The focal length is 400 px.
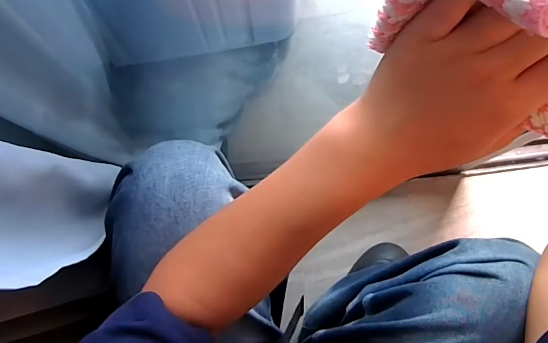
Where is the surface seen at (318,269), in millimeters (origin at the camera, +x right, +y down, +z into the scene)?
(79, 180, 710)

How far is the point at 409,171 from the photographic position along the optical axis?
0.633 feet

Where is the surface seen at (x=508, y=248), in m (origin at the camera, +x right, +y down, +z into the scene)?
(0.216, 0.076, 0.318)

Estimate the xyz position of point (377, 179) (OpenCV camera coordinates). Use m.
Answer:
(0.052, 0.004, 0.197)

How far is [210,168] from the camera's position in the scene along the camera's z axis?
0.318 m

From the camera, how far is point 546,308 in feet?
0.777

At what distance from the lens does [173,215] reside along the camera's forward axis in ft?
0.968

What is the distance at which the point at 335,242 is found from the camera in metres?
0.720

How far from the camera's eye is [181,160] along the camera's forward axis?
0.314 m

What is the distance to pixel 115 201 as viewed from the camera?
32.6 centimetres

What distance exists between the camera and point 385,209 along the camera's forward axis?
71.6 centimetres

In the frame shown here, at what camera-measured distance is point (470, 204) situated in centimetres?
70.7
